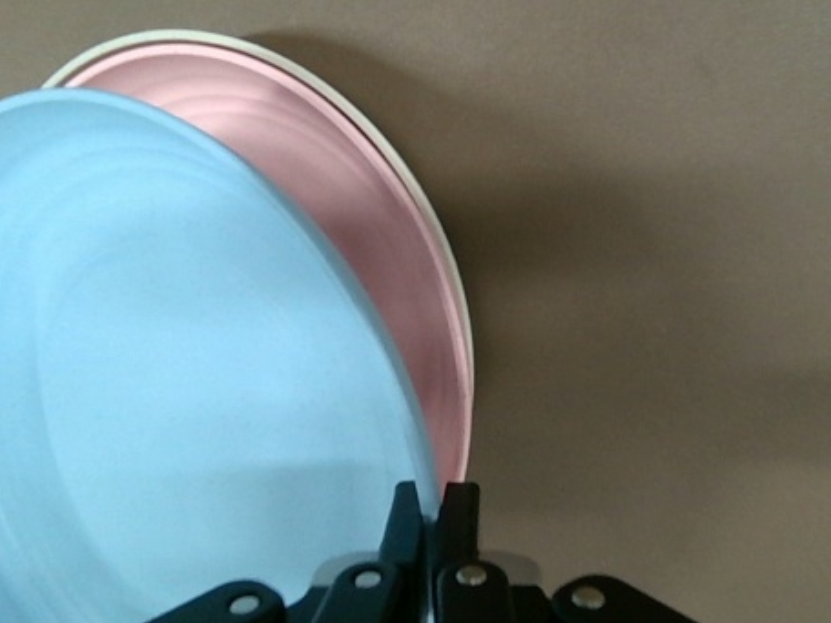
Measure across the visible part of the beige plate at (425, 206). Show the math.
Physical span ≈ 15.9 cm
Edges: (138, 34), (473, 370)
Span in the image = √((473 − 138)² + (370 − 34)²) = 474 px
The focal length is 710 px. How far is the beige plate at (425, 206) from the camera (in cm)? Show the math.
Depth = focal length × physical span ÷ span in the image = 710 × 15.9 ÷ 474 = 23.8 cm
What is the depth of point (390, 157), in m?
0.22
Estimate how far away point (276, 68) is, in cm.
22.3
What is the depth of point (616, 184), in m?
0.21
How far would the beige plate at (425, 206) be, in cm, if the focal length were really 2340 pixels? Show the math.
Depth = focal length × physical span ÷ span in the image = 2340 × 15.9 ÷ 474 = 78.5 cm
